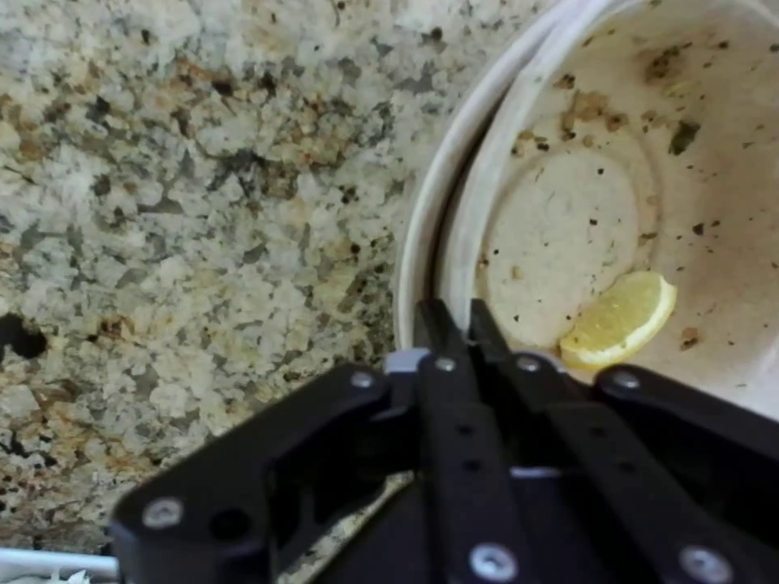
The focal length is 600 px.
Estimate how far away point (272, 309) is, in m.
0.265
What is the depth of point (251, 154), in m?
0.242
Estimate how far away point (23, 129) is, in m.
0.228
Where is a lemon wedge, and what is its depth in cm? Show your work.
Pixel: (619, 320)
Edge pixels: (595, 298), (639, 348)
Apparent size = √((639 − 595)² + (348 − 298)²) = 67 px
Physical size ≈ 2.9 cm
Distance = focal length × physical size / apparent size = 600 × 2.9 / 67 = 26.0 cm
